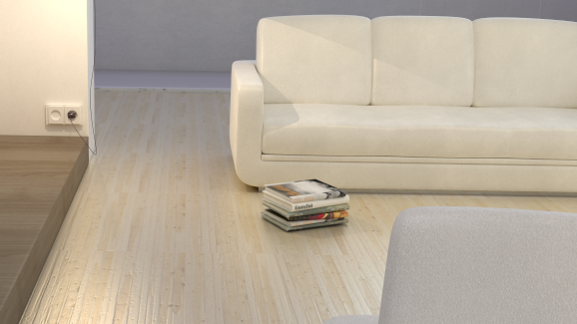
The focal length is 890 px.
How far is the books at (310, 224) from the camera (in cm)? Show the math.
Opposite edges: (261, 216), (346, 223)
True size ≈ 39.5 cm
Apparent size = √((346 - 261)² + (223 - 216)²) = 85 px
Distance from the camera = focal length · true size / apparent size = 890 · 39.5 / 85 = 413.6 cm
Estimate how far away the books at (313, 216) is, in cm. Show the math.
Opposite edges: (284, 218), (348, 213)
True size ≈ 29.8 cm
Apparent size = √((348 - 284)² + (218 - 213)²) = 64 px
Distance from the camera = focal length · true size / apparent size = 890 · 29.8 / 64 = 414.4 cm
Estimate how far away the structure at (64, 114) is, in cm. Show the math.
Opposite edges: (45, 113), (83, 113)
True size ≈ 21.5 cm
Apparent size = 83 - 45 = 38 px
Distance from the camera = focal length · true size / apparent size = 890 · 21.5 / 38 = 503.6 cm
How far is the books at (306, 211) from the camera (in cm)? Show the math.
Opposite edges: (262, 204), (349, 207)
True size ≈ 40.3 cm
Apparent size = √((349 - 262)² + (207 - 204)²) = 87 px
Distance from the camera = focal length · true size / apparent size = 890 · 40.3 / 87 = 412.3 cm
